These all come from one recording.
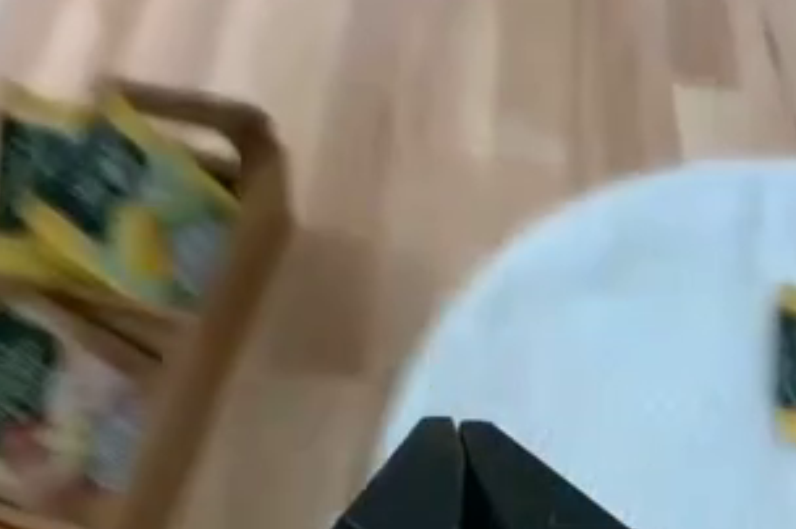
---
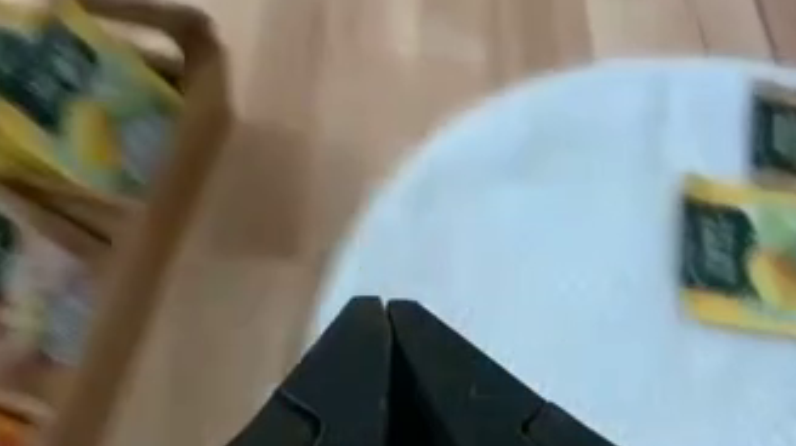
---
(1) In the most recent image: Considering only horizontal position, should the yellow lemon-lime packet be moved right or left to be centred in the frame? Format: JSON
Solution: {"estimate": "right"}
